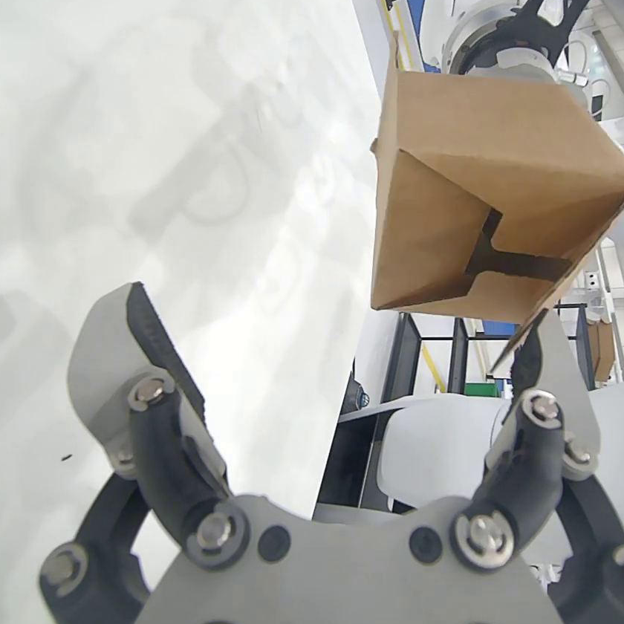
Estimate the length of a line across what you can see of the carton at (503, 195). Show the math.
Physical span ≈ 10.9 cm
Opposite edges: (493, 319), (514, 79)
Apparent span = √((514 − 493)² + (319 − 79)²) = 241 px
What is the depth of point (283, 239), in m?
0.341
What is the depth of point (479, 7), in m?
0.237
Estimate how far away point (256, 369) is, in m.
0.298
